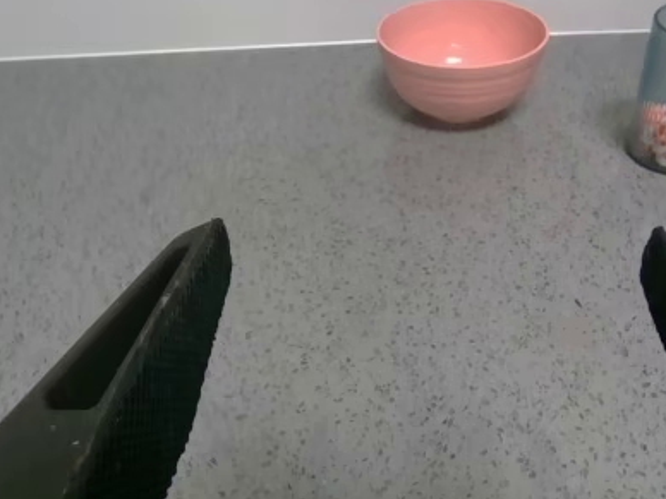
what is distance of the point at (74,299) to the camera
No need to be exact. 39 cm.
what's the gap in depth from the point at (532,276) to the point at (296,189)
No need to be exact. 10 cm.
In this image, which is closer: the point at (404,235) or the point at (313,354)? The point at (313,354).
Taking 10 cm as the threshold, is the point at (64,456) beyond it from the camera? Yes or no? No.
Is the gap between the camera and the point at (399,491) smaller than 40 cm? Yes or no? Yes.
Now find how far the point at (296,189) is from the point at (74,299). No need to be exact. 18 cm.
